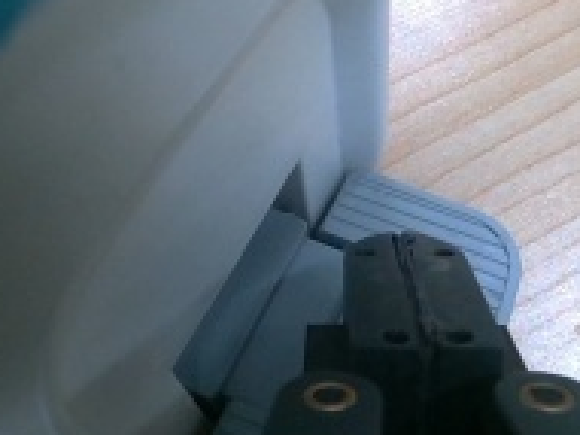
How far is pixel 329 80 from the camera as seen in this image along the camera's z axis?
11.0cm

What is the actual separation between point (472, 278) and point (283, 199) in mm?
45

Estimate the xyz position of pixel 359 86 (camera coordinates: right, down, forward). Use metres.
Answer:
(0.012, -0.023, 0.116)

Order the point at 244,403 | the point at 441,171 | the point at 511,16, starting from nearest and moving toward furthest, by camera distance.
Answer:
the point at 244,403 < the point at 441,171 < the point at 511,16

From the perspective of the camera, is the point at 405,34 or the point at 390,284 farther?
the point at 405,34

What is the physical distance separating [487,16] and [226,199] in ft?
0.375

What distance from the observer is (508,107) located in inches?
6.14

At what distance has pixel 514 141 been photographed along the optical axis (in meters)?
0.150

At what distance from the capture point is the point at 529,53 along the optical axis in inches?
6.49

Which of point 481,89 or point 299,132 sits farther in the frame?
point 481,89

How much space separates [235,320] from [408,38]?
10.3cm

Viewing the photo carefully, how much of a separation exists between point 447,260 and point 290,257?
0.105ft

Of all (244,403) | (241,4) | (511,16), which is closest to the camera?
(241,4)

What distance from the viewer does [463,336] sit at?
0.253 ft

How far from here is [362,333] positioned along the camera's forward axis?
7.8 centimetres

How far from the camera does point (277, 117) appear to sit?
0.096 meters

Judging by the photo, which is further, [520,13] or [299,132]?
[520,13]

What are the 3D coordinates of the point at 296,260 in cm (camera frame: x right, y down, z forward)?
(0.1, 0.8, 11.8)

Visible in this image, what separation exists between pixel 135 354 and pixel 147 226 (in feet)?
0.066

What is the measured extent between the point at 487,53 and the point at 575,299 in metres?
0.071

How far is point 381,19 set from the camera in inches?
4.26

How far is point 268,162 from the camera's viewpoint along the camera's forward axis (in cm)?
10.0

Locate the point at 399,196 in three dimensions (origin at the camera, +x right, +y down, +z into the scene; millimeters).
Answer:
(22, -4, 131)
